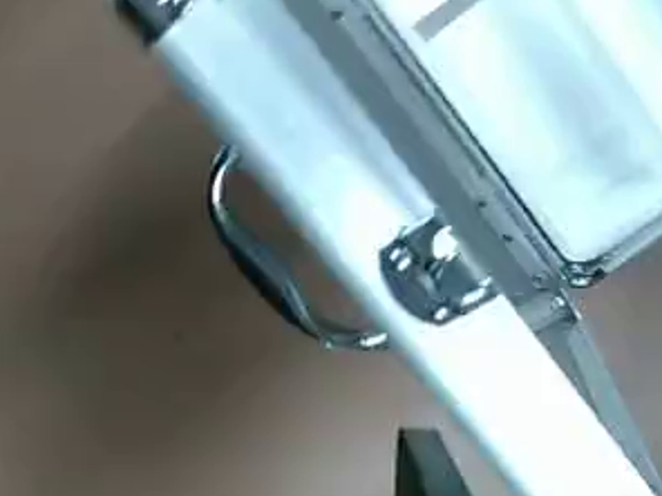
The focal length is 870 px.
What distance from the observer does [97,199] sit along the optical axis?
518mm

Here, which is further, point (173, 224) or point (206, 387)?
point (206, 387)

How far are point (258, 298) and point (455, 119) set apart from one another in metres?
0.199

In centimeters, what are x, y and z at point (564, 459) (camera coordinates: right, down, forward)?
(7.1, 6.5, 28.9)

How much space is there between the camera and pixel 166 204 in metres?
0.524

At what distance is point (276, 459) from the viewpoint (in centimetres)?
59.2

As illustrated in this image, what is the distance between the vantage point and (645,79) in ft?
1.469

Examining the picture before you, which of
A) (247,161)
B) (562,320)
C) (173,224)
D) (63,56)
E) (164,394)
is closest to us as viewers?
(247,161)

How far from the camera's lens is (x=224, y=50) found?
23.1 cm

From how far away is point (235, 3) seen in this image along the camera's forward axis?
22.7 cm

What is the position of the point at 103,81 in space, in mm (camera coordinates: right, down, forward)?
(-134, -98, 495)

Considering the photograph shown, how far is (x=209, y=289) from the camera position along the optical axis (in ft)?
1.791

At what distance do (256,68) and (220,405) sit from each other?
37.6 cm

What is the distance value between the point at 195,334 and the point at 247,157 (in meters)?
0.324

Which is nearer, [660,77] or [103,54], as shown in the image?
[660,77]

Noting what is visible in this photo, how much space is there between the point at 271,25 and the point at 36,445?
42.8cm

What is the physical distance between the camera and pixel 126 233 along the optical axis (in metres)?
0.527

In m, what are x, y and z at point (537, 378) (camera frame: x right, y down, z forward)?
(0.061, 0.039, 0.278)

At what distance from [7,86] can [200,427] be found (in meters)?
0.253

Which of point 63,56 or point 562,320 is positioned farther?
point 63,56

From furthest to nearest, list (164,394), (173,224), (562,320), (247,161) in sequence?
(164,394)
(173,224)
(562,320)
(247,161)

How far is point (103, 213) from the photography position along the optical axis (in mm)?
522

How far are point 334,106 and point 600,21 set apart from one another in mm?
244
